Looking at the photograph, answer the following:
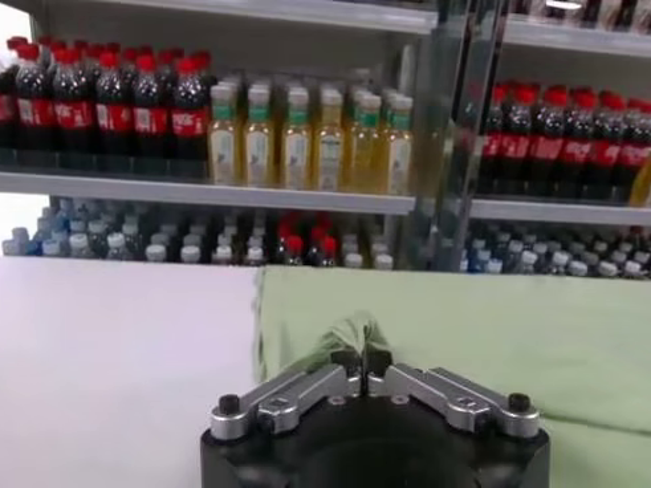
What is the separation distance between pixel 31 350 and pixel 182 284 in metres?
0.12

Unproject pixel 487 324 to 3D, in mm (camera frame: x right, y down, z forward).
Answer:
(129, 64, 343)

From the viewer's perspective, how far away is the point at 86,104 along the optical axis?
0.84 metres

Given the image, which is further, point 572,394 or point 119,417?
point 572,394

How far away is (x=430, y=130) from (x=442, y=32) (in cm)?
18.3

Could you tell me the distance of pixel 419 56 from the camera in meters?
1.04

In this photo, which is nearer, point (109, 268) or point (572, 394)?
point (572, 394)

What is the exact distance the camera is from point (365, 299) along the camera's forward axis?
14.25 inches

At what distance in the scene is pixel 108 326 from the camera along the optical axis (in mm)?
303

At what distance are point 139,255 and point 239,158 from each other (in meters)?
0.32

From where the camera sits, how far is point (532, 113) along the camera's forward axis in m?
0.94

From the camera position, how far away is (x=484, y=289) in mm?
392

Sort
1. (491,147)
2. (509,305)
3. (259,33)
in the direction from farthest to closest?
(259,33) > (491,147) > (509,305)

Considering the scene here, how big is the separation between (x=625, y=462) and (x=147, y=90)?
0.89m

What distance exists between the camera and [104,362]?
27.0 centimetres

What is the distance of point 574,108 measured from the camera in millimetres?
936

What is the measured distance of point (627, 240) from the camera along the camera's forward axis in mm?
1206

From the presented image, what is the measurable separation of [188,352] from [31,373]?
8.8 centimetres

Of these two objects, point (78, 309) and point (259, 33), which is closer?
point (78, 309)

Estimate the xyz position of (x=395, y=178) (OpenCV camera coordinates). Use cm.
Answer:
(15.1, -14.0, 93.1)

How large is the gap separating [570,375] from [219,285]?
0.27m

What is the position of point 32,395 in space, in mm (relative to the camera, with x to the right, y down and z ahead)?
(-161, 83, 241)

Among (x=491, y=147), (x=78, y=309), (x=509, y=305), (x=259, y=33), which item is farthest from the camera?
(x=259, y=33)
